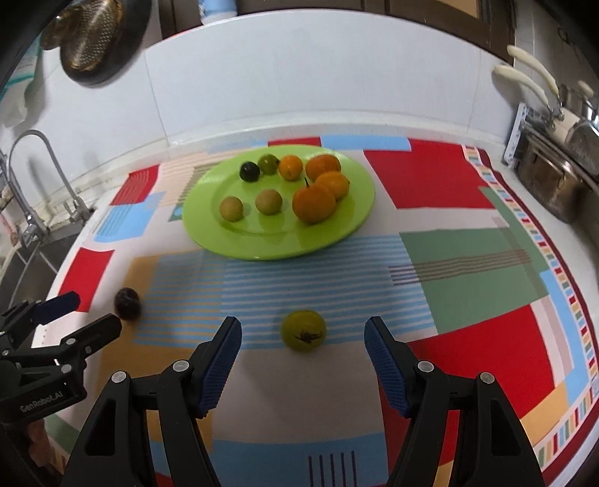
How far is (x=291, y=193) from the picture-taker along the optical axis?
0.260 metres

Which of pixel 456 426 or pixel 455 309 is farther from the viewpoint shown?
pixel 455 309

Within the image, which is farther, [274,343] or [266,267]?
[266,267]

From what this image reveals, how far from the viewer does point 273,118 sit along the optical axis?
32.7cm

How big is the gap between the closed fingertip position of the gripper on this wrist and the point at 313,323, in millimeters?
11

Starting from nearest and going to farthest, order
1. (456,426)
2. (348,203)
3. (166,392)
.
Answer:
(166,392)
(456,426)
(348,203)

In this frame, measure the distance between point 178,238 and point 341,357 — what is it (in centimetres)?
20.6

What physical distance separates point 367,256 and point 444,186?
0.187m

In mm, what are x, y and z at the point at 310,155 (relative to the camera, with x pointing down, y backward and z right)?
(-142, -299, 10)

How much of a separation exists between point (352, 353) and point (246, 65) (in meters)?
0.389

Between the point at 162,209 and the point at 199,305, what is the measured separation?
0.586ft

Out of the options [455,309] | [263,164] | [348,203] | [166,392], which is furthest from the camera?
[263,164]

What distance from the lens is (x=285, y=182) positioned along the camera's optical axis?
0.903 feet

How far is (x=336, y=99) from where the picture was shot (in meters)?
0.307

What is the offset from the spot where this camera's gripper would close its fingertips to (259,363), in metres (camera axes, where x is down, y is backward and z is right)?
(0.036, -0.016, -0.031)

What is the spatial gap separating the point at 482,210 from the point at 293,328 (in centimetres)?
29.0

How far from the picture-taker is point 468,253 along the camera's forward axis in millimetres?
194

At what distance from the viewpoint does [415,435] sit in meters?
0.043

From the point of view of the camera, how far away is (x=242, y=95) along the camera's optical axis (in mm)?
291

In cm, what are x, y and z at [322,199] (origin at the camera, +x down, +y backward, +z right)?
(-5.2, -20.1, 1.7)

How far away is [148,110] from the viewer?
0.273m

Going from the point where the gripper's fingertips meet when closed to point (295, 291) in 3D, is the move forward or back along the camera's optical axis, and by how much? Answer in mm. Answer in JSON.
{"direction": "forward", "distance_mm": 52}

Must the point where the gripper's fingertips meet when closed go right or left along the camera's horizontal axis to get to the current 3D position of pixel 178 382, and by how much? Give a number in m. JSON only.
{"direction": "left", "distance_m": 0.044}

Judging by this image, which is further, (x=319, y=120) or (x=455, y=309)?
(x=319, y=120)

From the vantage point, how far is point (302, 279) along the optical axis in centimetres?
18.8

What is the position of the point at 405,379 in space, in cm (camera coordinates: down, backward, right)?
(4.3, -6.8, 3.6)

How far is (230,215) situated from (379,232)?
0.492 feet
